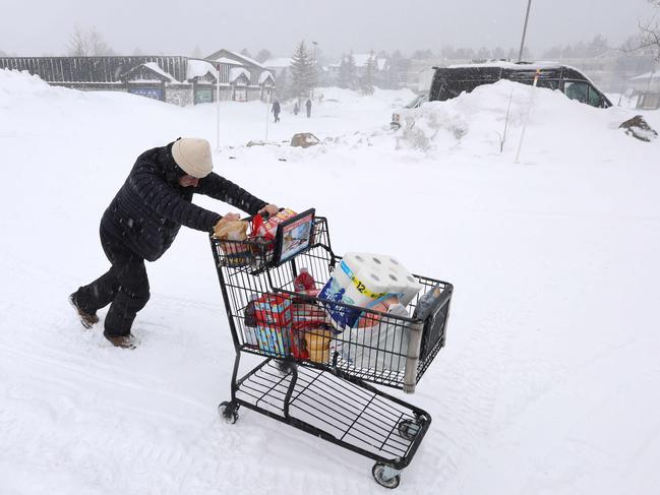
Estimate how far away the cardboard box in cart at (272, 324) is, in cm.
255.7
